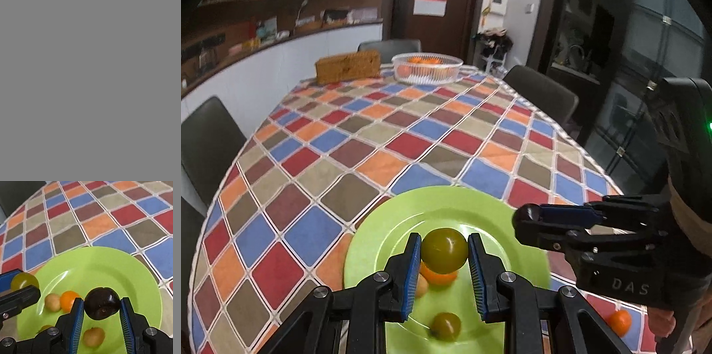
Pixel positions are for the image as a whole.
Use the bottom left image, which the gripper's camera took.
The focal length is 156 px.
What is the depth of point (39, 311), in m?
0.228
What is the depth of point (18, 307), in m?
0.111
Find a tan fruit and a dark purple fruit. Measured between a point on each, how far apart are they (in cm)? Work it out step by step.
Tan fruit: at (52, 301), depth: about 21.6 cm
Dark purple fruit: at (102, 307), depth: about 11.1 cm
Difference across the image: about 7.8 cm
Depth difference = 21.6 - 11.1 = 10.5 cm
Distance = sqrt(difference across the image^2 + depth difference^2) = sqrt(7.8^2 + 10.5^2) = 13.1 cm
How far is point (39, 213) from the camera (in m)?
0.452
